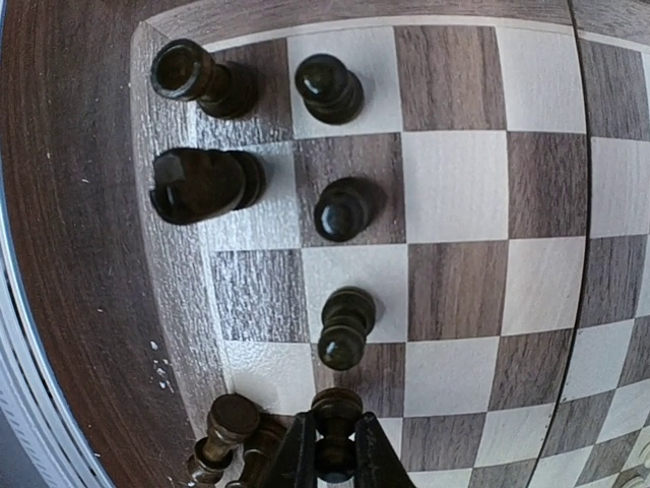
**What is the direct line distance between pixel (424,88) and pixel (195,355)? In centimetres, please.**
Around 11.3 cm.

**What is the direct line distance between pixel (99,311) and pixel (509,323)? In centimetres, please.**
Around 18.0 cm.

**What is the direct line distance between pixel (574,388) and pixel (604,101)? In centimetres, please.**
Around 9.8 cm.

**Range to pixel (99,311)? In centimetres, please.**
Close to 14.6 cm.

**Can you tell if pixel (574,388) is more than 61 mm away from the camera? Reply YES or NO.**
YES.

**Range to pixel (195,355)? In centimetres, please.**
About 11.3 cm.

